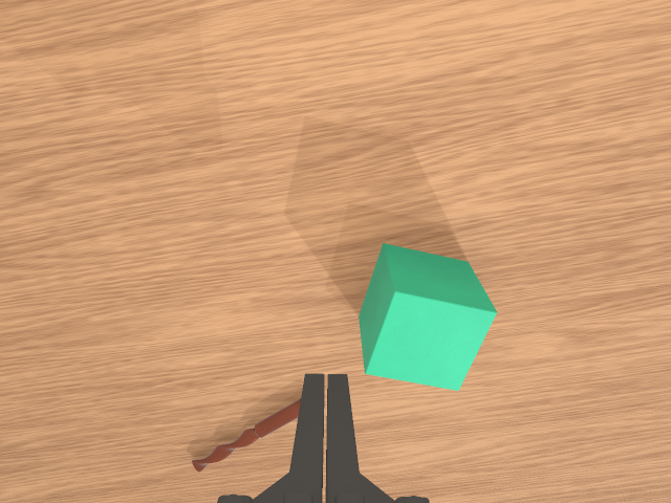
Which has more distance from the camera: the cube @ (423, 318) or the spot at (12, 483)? the spot at (12, 483)
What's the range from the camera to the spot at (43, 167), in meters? 0.236 m
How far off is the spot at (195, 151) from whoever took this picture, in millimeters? 234 mm
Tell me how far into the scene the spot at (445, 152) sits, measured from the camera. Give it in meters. 0.236 m
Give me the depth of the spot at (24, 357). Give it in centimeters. 29.2 cm
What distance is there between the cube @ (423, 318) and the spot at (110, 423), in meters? 0.239 m
